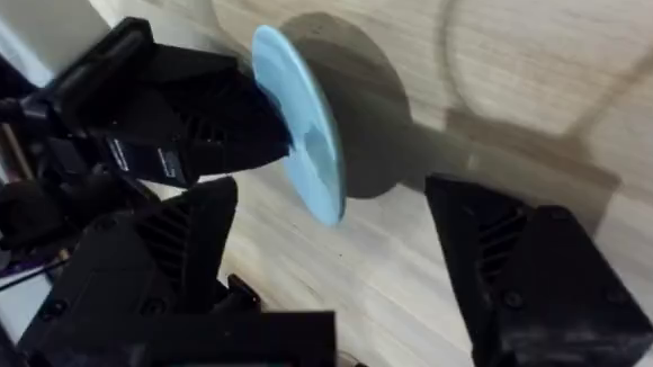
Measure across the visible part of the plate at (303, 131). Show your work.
Physical size ≈ 10.3 cm
Edges: (271, 27), (335, 223)
Size in the image = √((335 - 271)² + (223 - 27)²) = 206 px
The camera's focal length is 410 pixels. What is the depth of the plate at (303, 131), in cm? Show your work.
Distance = focal length × physical size / size in the image = 410 × 10.3 / 206 = 20.5 cm
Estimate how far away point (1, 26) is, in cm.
20.4
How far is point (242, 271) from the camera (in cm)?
43.1
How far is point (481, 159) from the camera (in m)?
0.191
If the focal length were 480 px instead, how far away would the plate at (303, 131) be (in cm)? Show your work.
Distance = focal length × physical size / size in the image = 480 × 10.3 / 206 = 24.0 cm
